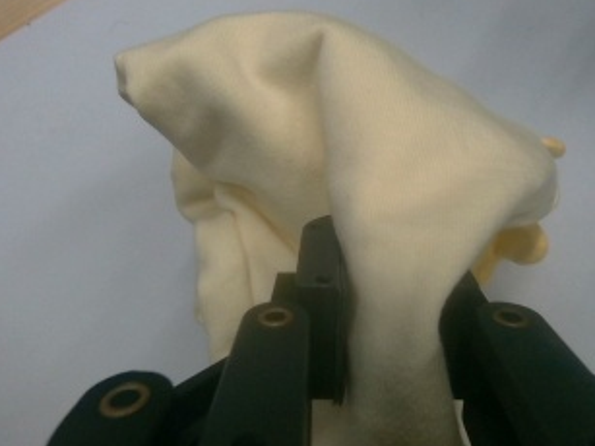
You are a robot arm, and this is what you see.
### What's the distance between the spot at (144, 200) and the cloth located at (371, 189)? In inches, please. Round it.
approximately 7 in

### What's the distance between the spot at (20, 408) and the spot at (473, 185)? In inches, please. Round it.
approximately 8 in

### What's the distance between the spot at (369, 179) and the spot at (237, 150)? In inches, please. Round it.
approximately 2 in

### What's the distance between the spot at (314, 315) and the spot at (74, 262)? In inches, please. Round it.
approximately 7 in

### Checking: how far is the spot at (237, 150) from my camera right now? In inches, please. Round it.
approximately 5 in

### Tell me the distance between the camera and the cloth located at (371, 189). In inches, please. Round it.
approximately 3 in

